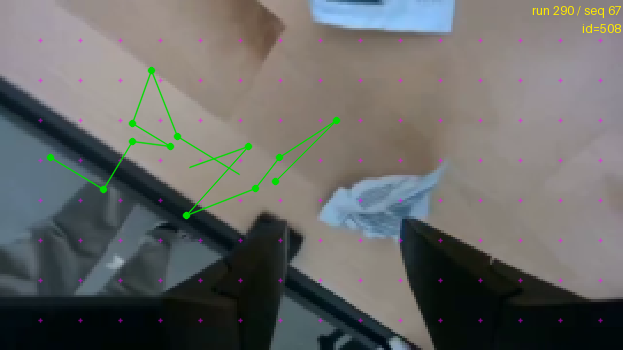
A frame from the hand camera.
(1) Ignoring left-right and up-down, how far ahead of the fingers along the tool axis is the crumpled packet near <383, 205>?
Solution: 22 mm in the pointing direction.
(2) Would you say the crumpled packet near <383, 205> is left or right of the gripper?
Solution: My answer: right.
